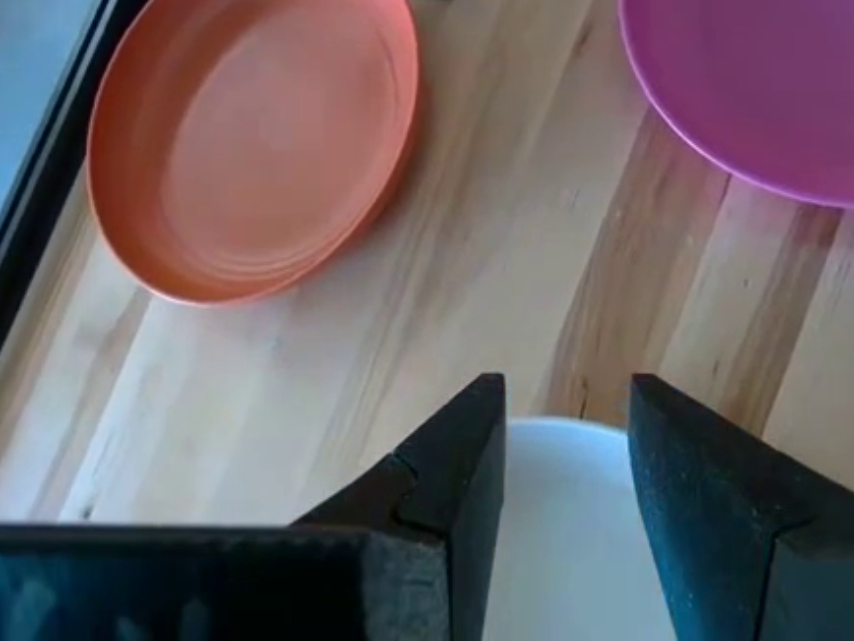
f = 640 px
**Question:** Is the gap between the fingertips and the orange-red plate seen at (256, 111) smaller than 500 millimeters?
**Answer:** yes

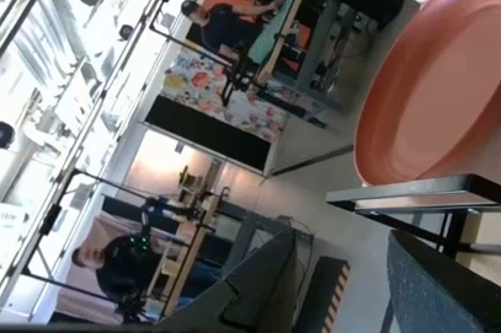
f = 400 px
**Question:** Is the gap between the fingertips and the orange-red plate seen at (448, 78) smaller than 100 millimeters?
**Answer:** no

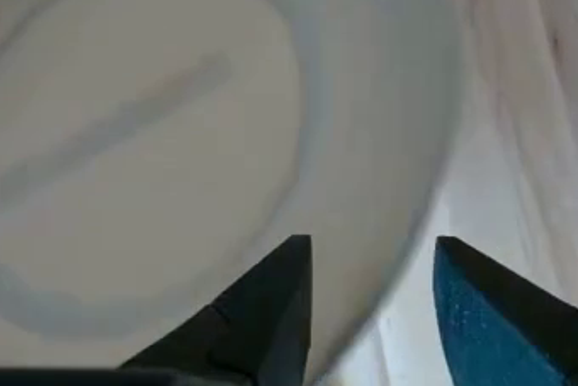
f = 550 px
**Question:** Is the gap between the fingertips and the cream plate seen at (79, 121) smaller than 200 millimeters?
**Answer:** yes

